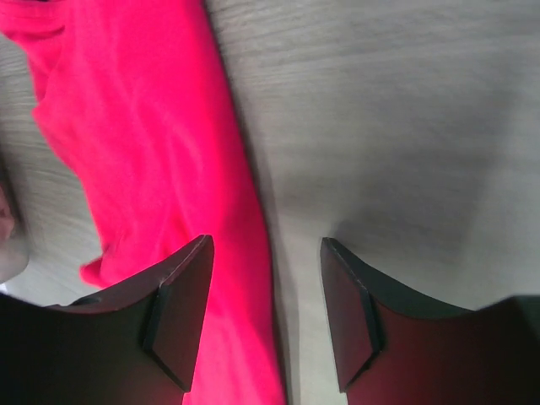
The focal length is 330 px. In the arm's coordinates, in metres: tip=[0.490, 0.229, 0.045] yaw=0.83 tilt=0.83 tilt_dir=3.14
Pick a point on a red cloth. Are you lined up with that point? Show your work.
Red cloth: pixel (133, 110)
Going straight down, the gripper lands at: (289, 228)
Gap right in the image ≈ -0.089 m
Gap up in the image ≈ 0.056 m
Image right, in the arm's axes = (cos(yaw), sin(yaw)) = (cos(0.83), sin(0.83)) = (0.675, 0.738)
Image up, in the arm's axes = (-sin(yaw), cos(yaw)) = (-0.738, 0.675)
Move = gap right × image right + gap up × image up = -0.089 × (0.675, 0.738) + 0.056 × (-0.738, 0.675) = (-0.101, -0.028) m
New position = tip + move = (0.490, 0.229) + (-0.101, -0.028) = (0.389, 0.201) m
Distance to move = √((-0.101)² + (-0.028)²) = 0.105 m
Lined up (within 0.02 m)? 0.105 ≥ 0.02, so no
